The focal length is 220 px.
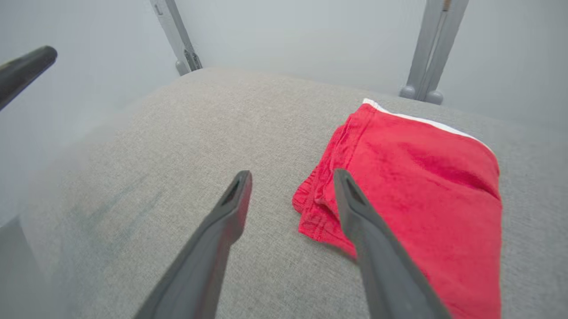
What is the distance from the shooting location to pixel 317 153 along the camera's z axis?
0.275 metres

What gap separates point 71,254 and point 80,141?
261 millimetres

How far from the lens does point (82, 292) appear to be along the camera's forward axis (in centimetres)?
22.0

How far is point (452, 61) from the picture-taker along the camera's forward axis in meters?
0.505

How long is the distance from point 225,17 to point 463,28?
749mm

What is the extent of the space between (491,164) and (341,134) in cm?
13.5

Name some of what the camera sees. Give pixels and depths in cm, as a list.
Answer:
- garment (421, 186): 17.6 cm

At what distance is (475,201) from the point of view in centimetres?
17.0

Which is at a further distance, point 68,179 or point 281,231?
point 68,179

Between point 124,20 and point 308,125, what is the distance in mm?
896

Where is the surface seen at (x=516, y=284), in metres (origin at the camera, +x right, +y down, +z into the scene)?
(0.177, 0.096, 0.155)

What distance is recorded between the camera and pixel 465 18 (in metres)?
0.441

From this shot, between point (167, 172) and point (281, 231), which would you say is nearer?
point (281, 231)

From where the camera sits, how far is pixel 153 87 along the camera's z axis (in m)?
0.938

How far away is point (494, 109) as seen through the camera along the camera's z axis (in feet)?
1.676

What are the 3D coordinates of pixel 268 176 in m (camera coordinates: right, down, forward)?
(-0.017, 0.021, 0.261)

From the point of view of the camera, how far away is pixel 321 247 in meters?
0.197

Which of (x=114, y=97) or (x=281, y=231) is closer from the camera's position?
(x=281, y=231)
